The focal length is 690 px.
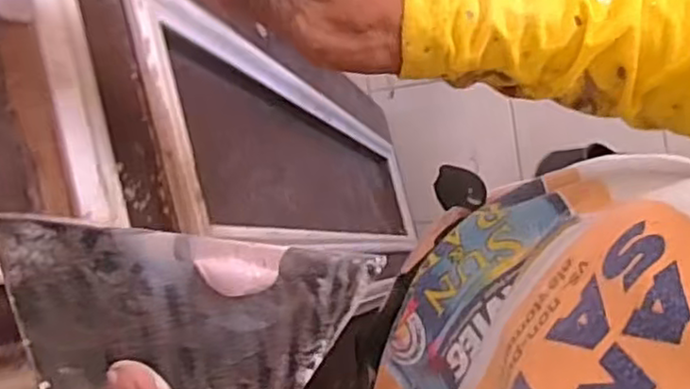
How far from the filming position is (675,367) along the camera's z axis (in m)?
0.20

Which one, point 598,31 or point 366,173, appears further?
point 366,173

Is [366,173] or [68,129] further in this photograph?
[366,173]

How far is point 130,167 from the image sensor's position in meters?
0.47

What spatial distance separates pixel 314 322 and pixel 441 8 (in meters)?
0.16

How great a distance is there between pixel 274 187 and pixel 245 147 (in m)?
0.07

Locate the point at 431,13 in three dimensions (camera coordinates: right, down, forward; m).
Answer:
(0.044, -0.089, 0.338)

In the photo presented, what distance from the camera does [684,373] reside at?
0.648 ft

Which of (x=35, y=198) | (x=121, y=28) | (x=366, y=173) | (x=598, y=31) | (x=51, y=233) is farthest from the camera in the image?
(x=366, y=173)

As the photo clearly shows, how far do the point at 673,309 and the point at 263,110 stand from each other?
664 millimetres

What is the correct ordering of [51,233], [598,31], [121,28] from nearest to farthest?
[51,233] < [598,31] < [121,28]

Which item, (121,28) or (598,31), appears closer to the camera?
(598,31)

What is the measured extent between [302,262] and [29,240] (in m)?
0.10

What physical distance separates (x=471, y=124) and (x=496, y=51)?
122.4 cm

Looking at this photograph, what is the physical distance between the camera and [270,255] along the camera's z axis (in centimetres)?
28.2

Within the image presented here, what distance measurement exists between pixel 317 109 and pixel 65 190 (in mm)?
579

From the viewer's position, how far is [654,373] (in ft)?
0.68

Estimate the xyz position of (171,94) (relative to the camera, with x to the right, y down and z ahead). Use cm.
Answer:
(-12.2, -7.2, 52.1)

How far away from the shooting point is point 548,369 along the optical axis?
0.25 meters

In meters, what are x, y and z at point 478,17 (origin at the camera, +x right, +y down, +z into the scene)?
(0.067, -0.087, 0.338)

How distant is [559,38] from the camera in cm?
33.5

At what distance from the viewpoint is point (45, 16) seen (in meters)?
0.41

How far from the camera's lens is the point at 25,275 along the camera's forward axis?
0.25 metres
